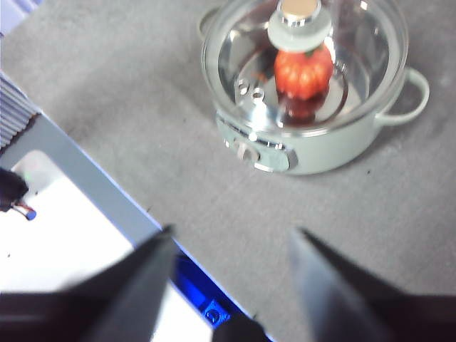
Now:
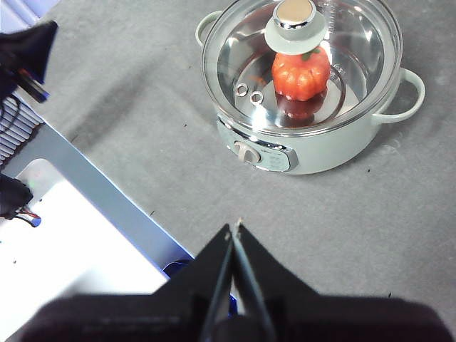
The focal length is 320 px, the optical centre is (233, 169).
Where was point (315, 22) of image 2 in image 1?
[320, 17]
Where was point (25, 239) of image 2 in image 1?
[19, 232]
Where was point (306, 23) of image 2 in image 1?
[311, 18]
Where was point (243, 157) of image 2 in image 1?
[242, 156]
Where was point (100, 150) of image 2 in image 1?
[97, 144]
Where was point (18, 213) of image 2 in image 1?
[13, 206]
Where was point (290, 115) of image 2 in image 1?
[291, 114]
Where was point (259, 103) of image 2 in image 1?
[260, 100]
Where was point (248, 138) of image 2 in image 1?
[247, 136]
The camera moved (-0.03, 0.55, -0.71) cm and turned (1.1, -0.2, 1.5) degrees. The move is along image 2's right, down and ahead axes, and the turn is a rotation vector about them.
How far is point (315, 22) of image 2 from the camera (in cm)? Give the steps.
Same point in image 1: (320, 17)
Lens distortion: small
Without the rotation = (320, 17) rotated by (-1.1, 0.2, -1.5) degrees = (317, 22)
Parallax in x = 317 - 315 = 2 px, too small to triangulate
Depth by eye ≈ 35.2 cm
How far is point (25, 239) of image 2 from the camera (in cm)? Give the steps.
Same point in image 1: (19, 232)
Lens distortion: small
Without the rotation = (19, 232) rotated by (-1.1, 0.2, -1.5) degrees = (22, 244)
Parallax in y = 244 - 239 = 5 px, too small to triangulate
Depth by eye ≈ 54.5 cm
